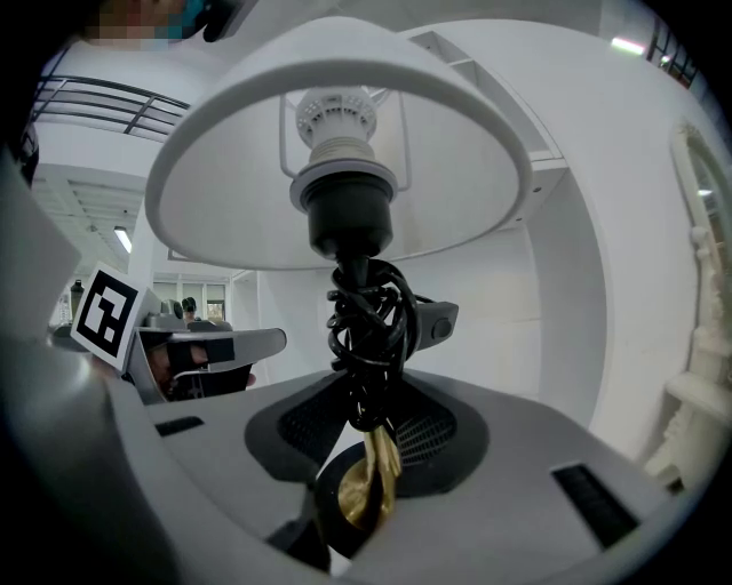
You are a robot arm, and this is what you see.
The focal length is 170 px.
> How much depth separates point 301,357 from point 316,275?
a: 7 centimetres
b: 11 centimetres
c: 5 centimetres
d: 3 centimetres
b
> How much depth separates point 357,317 from point 472,273?
a: 31 centimetres
b: 17 centimetres
a
> How much depth separates point 510,368 from point 313,344?
a: 13 centimetres
b: 27 centimetres
b
> Could you estimate how far point 508,246 is from the camera?
a: 54 centimetres
b: 36 centimetres
b
> Could you work out the distance between point 508,246 and point 313,344?
a: 69 centimetres
b: 42 centimetres
a
> Can you estimate how far point 510,368 is from point 301,357?
a: 64 centimetres
b: 35 centimetres
c: 118 centimetres
d: 216 centimetres
a
